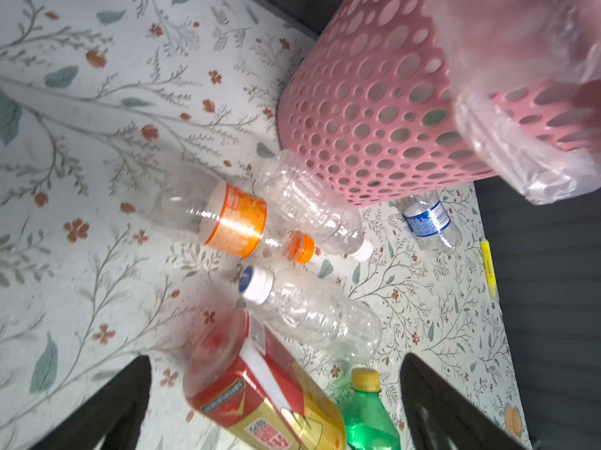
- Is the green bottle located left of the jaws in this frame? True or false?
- False.
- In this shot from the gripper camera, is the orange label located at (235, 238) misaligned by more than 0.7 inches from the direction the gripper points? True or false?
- True.
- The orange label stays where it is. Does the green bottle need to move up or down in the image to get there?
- Up.
